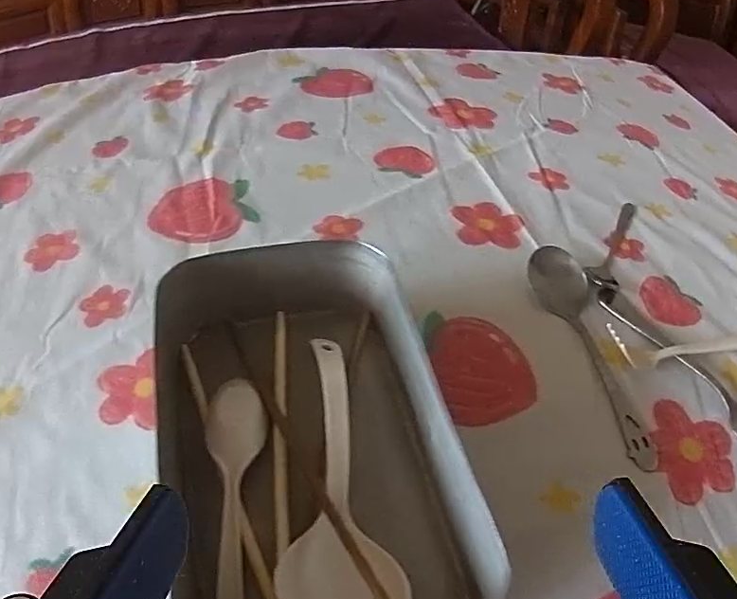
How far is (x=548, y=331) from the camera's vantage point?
34.6 centimetres

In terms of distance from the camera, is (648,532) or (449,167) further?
(449,167)

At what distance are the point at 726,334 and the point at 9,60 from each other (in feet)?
4.07

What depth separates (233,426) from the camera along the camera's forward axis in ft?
0.87

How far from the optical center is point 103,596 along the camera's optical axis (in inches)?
2.96

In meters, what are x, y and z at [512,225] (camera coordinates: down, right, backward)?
(-0.056, 0.106, -0.420)

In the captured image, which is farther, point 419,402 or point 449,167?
point 449,167

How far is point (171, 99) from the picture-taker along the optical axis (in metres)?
0.54

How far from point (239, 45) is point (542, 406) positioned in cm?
87.5

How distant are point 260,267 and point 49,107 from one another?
411mm

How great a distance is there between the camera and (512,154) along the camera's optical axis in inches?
19.54

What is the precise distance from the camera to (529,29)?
3.121 feet

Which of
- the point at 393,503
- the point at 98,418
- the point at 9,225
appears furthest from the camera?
the point at 9,225

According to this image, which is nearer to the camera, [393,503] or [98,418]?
[393,503]

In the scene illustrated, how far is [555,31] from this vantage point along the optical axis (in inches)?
34.46

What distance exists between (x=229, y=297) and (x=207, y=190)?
146 mm

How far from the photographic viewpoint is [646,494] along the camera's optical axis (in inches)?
10.51

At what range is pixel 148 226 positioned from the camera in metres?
0.40

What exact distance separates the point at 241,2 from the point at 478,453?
1.16 m

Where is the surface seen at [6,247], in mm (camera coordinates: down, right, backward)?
(-42, -272, -376)

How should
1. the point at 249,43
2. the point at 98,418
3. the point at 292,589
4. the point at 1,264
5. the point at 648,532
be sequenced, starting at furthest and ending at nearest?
the point at 249,43 → the point at 1,264 → the point at 98,418 → the point at 292,589 → the point at 648,532

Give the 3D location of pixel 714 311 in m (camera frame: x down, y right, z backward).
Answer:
(0.006, 0.251, -0.370)

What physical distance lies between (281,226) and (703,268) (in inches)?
12.76
